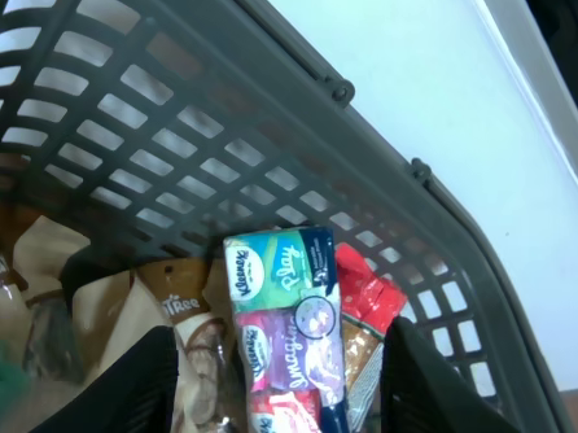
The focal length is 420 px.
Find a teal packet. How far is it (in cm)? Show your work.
Position in the image: (279, 259)
Endpoints: (228, 274), (335, 263)
Span in the image = sqrt((335 - 228)**2 + (274 - 263)**2) = 108 px
Actual span ~ 7.3 cm
Distance = focal length * actual span / span in the image = 420 * 7.3 / 108 = 28.4 cm
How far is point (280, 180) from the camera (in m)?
0.280
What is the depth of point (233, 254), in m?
0.285
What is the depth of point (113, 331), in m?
0.291
